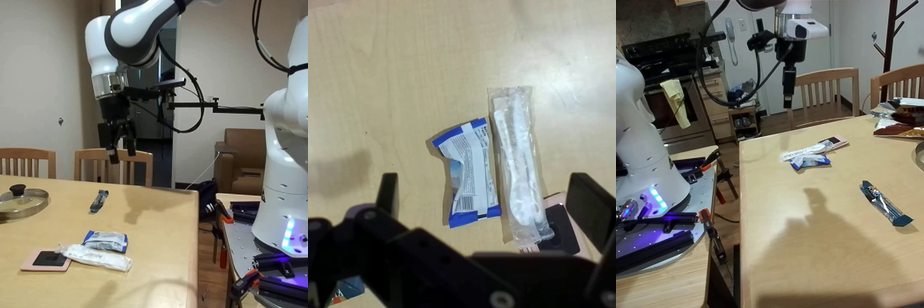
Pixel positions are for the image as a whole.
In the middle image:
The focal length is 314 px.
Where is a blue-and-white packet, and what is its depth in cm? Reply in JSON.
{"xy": [476, 175], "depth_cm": 38.6}
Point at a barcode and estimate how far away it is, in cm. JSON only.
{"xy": [466, 202], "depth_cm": 40.0}
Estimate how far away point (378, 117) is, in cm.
40.0
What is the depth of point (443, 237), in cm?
42.8
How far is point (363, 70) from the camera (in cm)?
39.0
